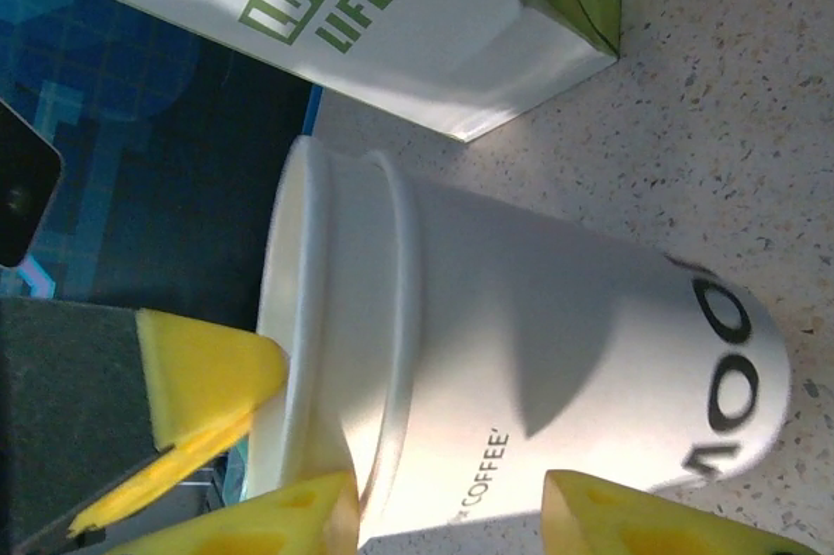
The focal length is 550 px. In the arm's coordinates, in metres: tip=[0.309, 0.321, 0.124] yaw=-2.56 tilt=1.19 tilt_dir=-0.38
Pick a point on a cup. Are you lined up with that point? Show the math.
Cup: pixel (552, 360)
Where the gripper would land if it went straight down: (777, 509)
Error right in the image ≈ 0.011 m (as if seen from straight overhead; perspective puts the point's pixel left of the landing spot)
Error up in the image ≈ 0.024 m
Image right, in the arm's axes = (cos(yaw), sin(yaw)) = (cos(-2.56), sin(-2.56)) = (-0.836, -0.549)
Image up, in the arm's axes = (-sin(yaw), cos(yaw)) = (0.549, -0.836)
Move = error right × image right + error up × image up = 0.011 × (-0.836, -0.549) + 0.024 × (0.549, -0.836) = (0.004, -0.026) m
New position = tip + move = (0.309, 0.321) + (0.004, -0.026) = (0.313, 0.295) m
Distance to move = √(0.004² + (-0.026)²) = 0.026 m
Lined up (within 0.02 m)? 0.026 ≥ 0.02, so no
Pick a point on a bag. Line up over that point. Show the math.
Bag: pixel (411, 23)
Where the gripper would land if it went straight down: (777, 509)
Error right in the image ≈ -0.057 m
Error up in the image ≈ 0.185 m
Image right, in the arm's axes = (cos(yaw), sin(yaw)) = (cos(-2.56), sin(-2.56)) = (-0.836, -0.549)
Image up, in the arm's axes = (-sin(yaw), cos(yaw)) = (0.549, -0.836)
Move = error right × image right + error up × image up = -0.057 × (-0.836, -0.549) + 0.185 × (0.549, -0.836) = (0.149, -0.123) m
New position = tip + move = (0.309, 0.321) + (0.149, -0.123) = (0.458, 0.198) m
Distance to move = √(0.149² + (-0.123)²) = 0.193 m
Lined up already (within 0.02 m)? 0.193 ≥ 0.02, so no
